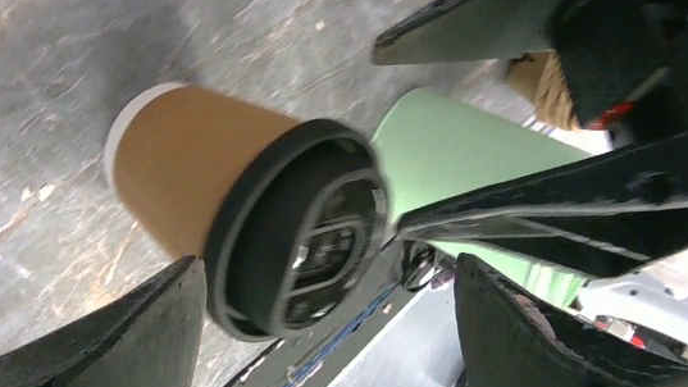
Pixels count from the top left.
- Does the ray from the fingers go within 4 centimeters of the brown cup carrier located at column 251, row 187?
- Yes.
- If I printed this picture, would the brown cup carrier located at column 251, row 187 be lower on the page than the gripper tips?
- No.
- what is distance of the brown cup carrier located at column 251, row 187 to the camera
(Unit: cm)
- 17.2 centimeters.
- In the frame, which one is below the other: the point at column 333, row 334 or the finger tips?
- The point at column 333, row 334.
